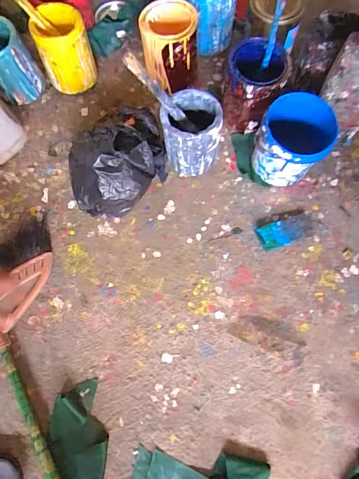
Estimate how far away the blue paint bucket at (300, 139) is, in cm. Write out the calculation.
Opposite edges: (294, 91), (293, 184)
Actual size ≈ 17.2 cm
Apparent size = √((294 − 293)² + (184 − 91)²) = 93 px
Focal length ≈ 350 px
Distance from the camera = focal length × actual size ÷ apparent size = 350 × 17.2 ÷ 93 = 64.7 cm
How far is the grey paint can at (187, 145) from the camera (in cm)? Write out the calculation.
Opposite edges: (191, 88), (191, 176)
Actual size ≈ 16.5 cm
Apparent size = 176 − 88 = 88 px
Distance from the camera = focal length × actual size ÷ apparent size = 350 × 16.5 ÷ 88 = 65.6 cm
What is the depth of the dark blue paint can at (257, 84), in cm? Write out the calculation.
Opposite edges: (251, 37), (251, 131)
Actual size ≈ 18.0 cm
Apparent size = 131 − 37 = 94 px
Distance from the camera = focal length × actual size ÷ apparent size = 350 × 18.0 ÷ 94 = 67.0 cm
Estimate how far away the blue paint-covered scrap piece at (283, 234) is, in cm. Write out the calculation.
Opposite edges: (259, 240), (310, 222)
Actual size ≈ 10.1 cm
Apparent size = √((310 − 259)² + (240 − 222)²) = 54 px
Distance from the camera = focal length × actual size ÷ apparent size = 350 × 10.1 ÷ 54 = 65.5 cm
